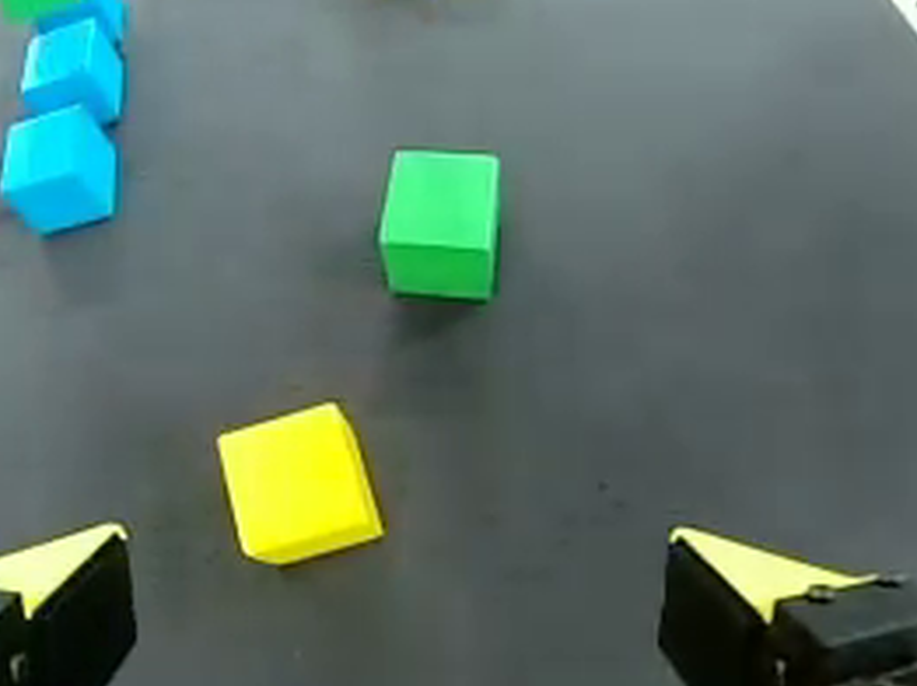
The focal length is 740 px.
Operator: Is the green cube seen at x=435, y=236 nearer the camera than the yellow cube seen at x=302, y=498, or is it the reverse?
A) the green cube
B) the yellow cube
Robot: B)
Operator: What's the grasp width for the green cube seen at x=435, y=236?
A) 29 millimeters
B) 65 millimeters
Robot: A)
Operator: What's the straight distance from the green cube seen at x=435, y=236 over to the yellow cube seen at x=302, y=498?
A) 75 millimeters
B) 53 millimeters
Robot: A)
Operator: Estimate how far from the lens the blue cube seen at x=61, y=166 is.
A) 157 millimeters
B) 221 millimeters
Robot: B)
